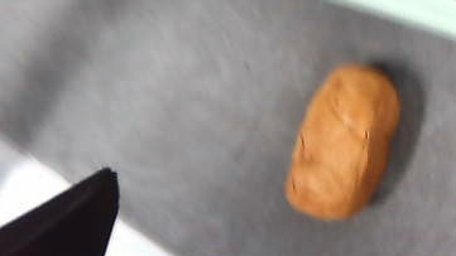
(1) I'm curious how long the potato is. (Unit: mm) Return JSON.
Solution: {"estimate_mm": 93}
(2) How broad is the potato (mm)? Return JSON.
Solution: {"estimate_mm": 55}
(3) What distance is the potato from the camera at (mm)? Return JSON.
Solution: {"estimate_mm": 316}
